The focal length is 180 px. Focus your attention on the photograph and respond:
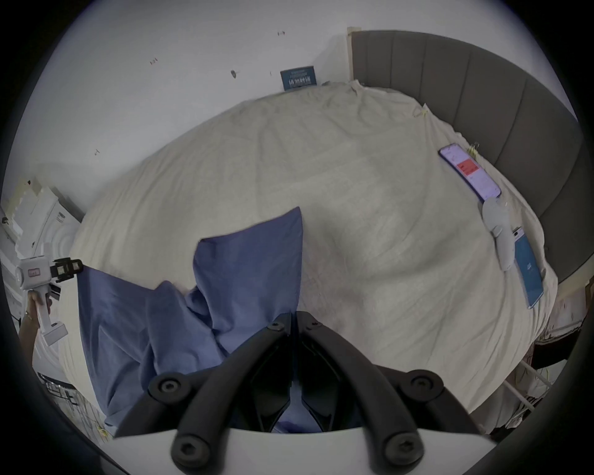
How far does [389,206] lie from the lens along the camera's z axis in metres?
0.24

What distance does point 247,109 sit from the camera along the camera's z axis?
0.59 m

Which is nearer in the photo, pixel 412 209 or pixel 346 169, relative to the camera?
pixel 412 209

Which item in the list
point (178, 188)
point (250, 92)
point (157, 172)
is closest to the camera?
point (178, 188)

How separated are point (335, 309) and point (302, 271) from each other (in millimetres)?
62

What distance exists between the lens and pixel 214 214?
291mm

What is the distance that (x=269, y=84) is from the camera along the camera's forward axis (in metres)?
0.66

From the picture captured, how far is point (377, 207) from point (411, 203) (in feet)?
0.19

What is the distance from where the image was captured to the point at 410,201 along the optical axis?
234 mm

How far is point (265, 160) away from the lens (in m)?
0.34

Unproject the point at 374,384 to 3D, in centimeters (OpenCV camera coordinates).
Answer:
(2.6, 4.9, 4.2)

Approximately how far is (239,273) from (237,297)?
0.03 m

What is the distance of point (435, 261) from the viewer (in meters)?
0.19

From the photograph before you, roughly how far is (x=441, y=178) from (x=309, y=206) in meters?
0.26

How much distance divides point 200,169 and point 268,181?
0.736 feet

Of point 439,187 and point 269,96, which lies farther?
point 269,96

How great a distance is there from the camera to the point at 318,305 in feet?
0.64

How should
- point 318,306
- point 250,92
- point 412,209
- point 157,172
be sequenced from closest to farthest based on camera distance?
point 318,306, point 412,209, point 157,172, point 250,92

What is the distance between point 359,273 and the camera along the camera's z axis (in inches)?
8.00

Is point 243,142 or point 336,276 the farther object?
point 243,142

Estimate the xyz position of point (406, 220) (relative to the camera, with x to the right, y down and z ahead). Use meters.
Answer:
(0.159, -0.026, 0.222)

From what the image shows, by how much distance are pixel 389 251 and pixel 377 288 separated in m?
0.05

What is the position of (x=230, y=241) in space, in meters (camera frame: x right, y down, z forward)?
(-0.098, 0.004, 0.250)
